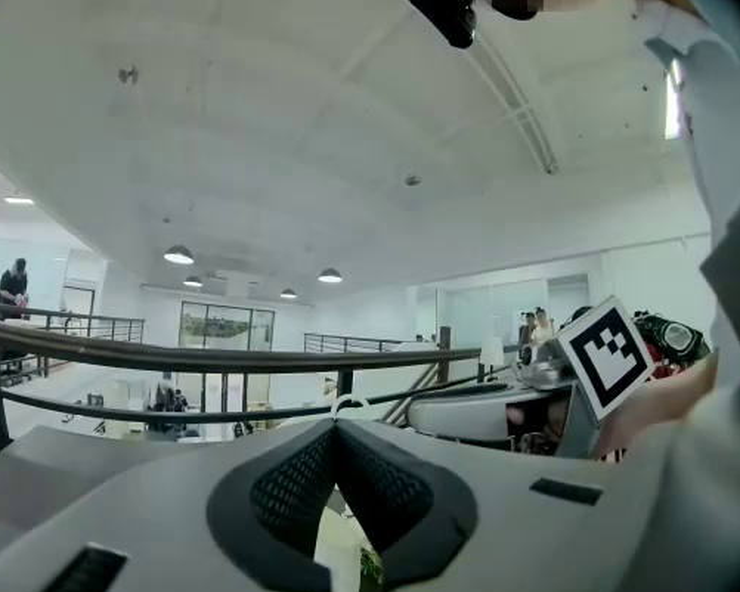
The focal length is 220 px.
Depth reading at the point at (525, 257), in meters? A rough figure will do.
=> 3.0 m
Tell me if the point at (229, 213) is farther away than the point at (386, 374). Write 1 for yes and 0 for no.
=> 1
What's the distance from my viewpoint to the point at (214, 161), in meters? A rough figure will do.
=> 2.6 m
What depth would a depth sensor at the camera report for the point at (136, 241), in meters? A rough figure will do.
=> 3.5 m
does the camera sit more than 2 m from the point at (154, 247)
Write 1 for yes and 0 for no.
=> 1
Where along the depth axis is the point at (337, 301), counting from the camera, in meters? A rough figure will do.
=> 6.2 m
